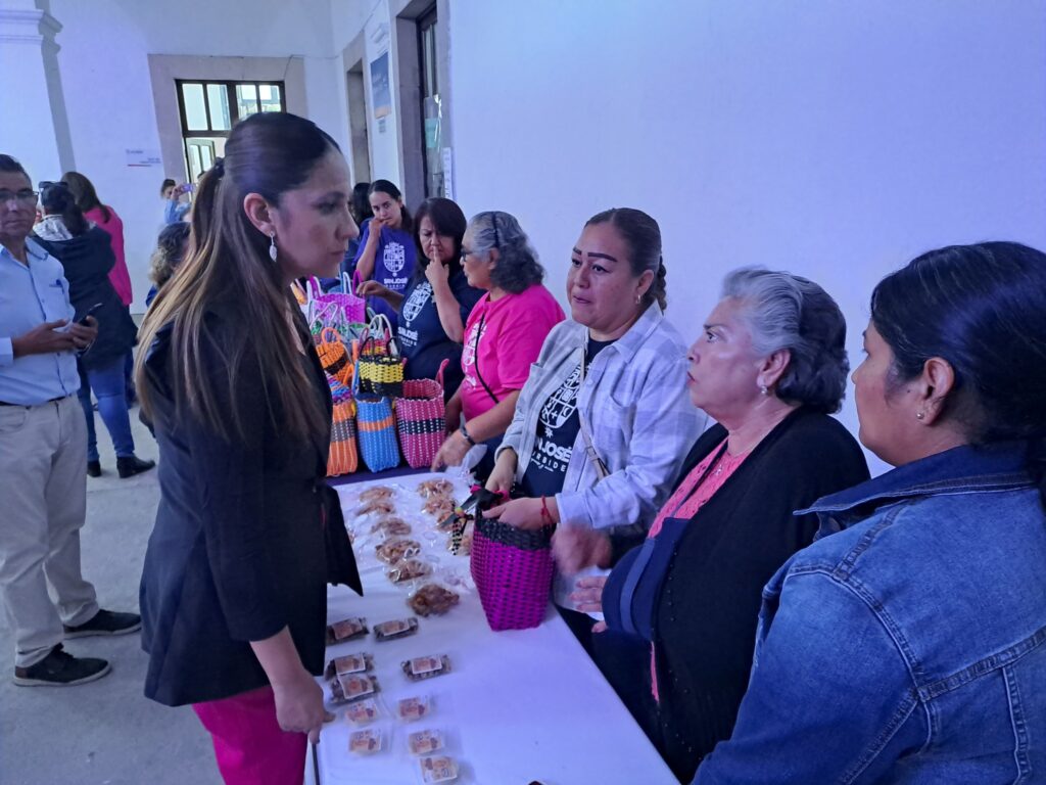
- Would the woman in white plaid shirt at (603, 399) make it through a 20 centimetres-wide passage? Yes or no?
= no
- Next: the pink woven handbag at (512, 572) or the black shoe at (60, 670), which is closer to the camera?
= pink woven handbag
- From where this photo was taken, how far away is the colorful woven plastic bag at (375, 427), in cm? Roughly is fine. Number only.
= 219
